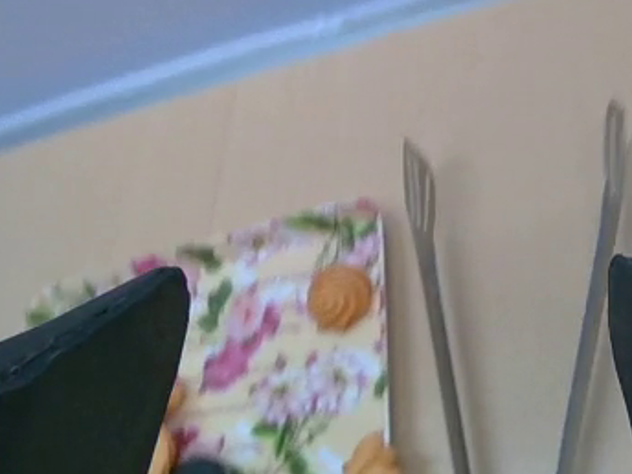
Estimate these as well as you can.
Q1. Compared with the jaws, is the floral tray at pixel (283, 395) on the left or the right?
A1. Left.

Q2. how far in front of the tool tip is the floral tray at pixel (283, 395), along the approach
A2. 9.4 centimeters.

